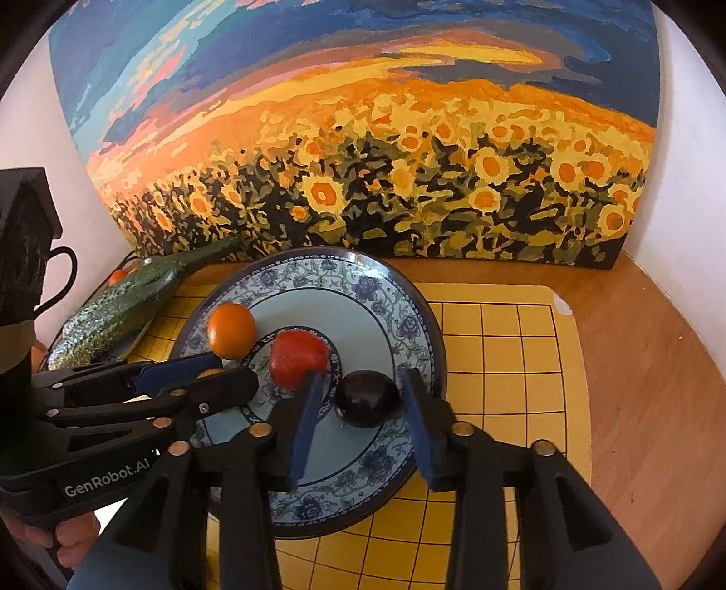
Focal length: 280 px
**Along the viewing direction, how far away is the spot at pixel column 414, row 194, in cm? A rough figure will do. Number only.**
16

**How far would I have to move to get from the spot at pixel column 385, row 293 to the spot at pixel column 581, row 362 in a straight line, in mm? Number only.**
126

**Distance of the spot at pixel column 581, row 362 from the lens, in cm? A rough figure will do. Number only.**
12

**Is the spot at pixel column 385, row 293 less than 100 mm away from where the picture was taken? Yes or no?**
No.

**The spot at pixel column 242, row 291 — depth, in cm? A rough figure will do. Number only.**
19

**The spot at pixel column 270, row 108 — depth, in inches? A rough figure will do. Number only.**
5

